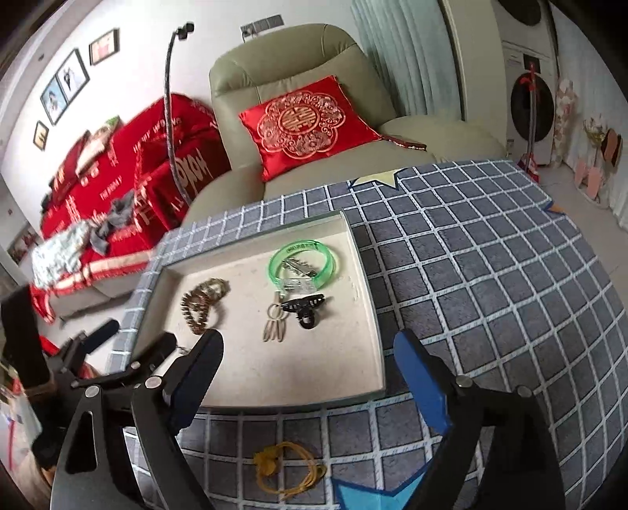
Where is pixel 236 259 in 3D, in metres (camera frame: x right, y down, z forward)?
(-0.099, -0.012, 0.328)

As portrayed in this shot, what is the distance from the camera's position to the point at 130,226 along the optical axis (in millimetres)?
925

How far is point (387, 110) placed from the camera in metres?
0.843

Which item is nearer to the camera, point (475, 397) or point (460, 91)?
point (475, 397)

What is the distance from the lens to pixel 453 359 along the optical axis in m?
0.165

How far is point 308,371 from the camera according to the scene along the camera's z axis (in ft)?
0.654

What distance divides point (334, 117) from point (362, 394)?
32.20 inches

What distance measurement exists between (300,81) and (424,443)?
1140 millimetres

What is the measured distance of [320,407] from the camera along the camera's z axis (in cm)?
16.3

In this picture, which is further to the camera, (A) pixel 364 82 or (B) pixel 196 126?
(B) pixel 196 126

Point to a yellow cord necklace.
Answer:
[289,473]

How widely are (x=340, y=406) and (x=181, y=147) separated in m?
1.290

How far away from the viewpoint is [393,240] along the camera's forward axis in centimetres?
27.1

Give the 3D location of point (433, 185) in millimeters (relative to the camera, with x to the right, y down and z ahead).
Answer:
(192, -125, 317)

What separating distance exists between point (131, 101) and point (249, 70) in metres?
1.111

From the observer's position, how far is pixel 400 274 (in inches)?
9.40

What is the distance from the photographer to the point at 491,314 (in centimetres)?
17.5

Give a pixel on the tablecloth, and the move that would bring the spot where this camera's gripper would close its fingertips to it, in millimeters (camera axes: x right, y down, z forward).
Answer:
(491,275), offset (190, -29, 69)

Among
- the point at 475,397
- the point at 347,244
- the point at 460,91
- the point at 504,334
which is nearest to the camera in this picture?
the point at 475,397
